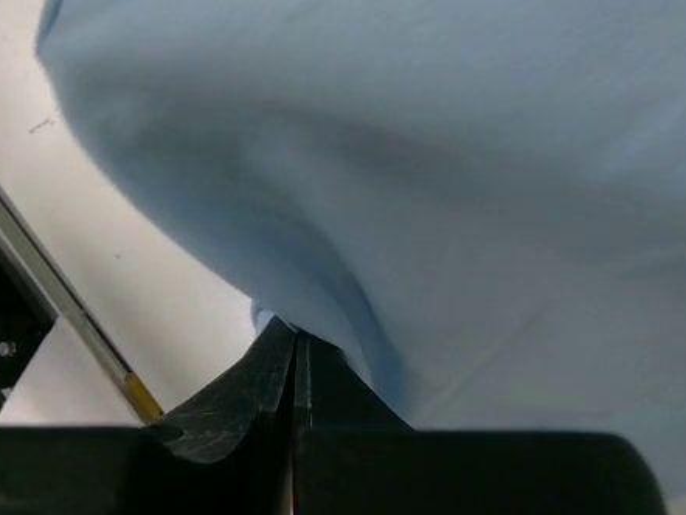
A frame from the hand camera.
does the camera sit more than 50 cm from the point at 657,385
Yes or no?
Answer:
no
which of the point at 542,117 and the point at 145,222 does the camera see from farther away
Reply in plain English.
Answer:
It's the point at 145,222.
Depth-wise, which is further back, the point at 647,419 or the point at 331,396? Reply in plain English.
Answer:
I'd go with the point at 647,419.
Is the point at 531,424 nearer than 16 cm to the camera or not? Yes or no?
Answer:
no
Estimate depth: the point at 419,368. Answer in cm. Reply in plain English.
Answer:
Roughly 29.7 cm from the viewpoint.
